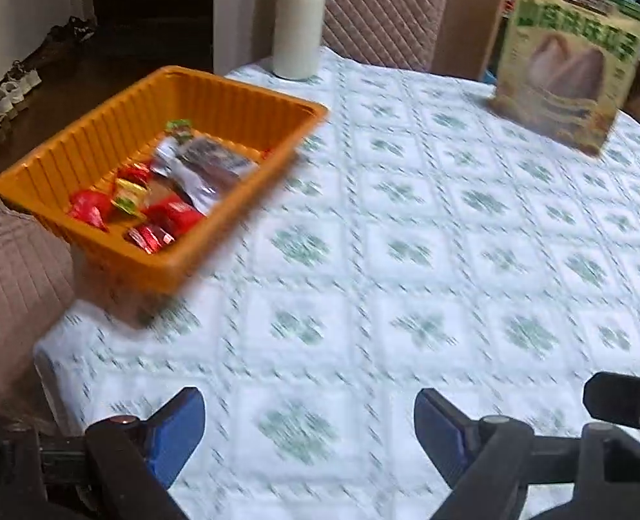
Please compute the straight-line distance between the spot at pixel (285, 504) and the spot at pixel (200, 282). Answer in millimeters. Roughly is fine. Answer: ~191 millimeters
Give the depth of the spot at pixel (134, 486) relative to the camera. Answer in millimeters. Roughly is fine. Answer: ~69 millimeters
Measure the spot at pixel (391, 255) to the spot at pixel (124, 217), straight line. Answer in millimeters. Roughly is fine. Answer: ~250 millimeters
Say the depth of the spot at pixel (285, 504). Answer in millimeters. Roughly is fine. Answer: ~269 millimeters
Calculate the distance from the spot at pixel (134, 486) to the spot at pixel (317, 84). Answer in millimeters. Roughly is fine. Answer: ~647 millimeters
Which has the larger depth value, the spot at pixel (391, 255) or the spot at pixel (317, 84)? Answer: The spot at pixel (317, 84)
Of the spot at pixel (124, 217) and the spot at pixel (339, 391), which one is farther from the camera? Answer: The spot at pixel (124, 217)
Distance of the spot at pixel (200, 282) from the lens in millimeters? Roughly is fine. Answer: ~384 millimeters
